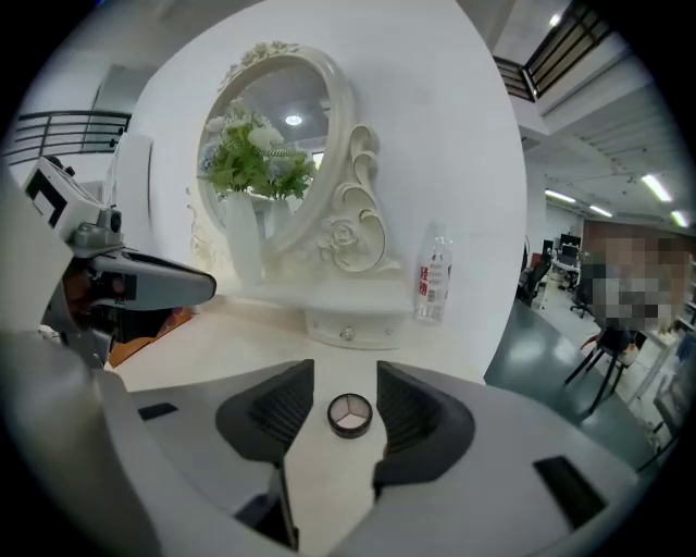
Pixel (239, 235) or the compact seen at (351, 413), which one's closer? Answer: Pretty sure it's the compact seen at (351, 413).
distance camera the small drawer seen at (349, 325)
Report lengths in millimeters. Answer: That's 259 millimeters.
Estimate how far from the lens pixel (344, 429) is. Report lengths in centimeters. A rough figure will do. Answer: It's 13 centimeters away.
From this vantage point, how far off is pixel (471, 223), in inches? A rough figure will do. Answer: The camera is 11 inches from pixel (471, 223).
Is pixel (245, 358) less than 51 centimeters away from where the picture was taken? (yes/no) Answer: yes
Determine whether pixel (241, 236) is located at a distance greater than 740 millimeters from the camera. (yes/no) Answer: no
